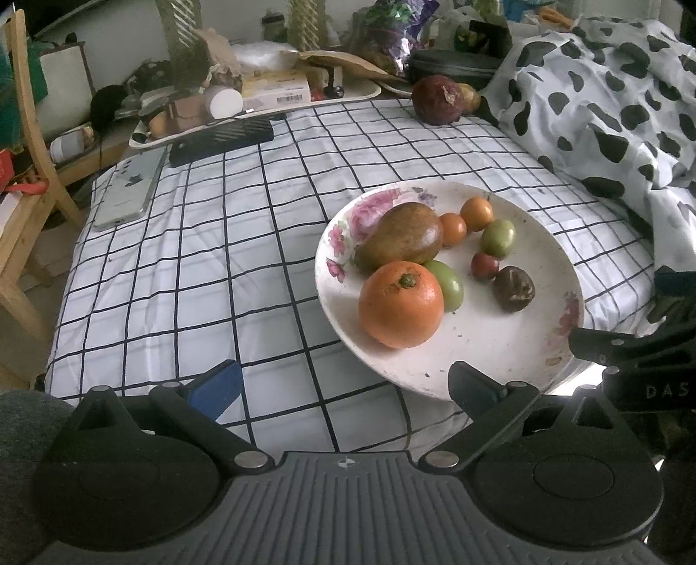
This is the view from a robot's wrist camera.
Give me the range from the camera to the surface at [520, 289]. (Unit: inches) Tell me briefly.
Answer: The distance between the lens and the surface at [520, 289] is 8.2 in.
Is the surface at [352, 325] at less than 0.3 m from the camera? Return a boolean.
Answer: true
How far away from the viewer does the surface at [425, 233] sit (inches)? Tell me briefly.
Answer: The camera is separated from the surface at [425, 233] by 8.7 in.
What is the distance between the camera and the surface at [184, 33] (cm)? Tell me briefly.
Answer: Measured from the camera, the surface at [184, 33] is 38.9 cm away.
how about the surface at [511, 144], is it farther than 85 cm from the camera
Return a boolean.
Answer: false
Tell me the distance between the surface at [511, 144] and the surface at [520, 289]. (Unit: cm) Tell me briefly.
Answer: From the surface at [511, 144] to the surface at [520, 289] it is 30.4 cm.
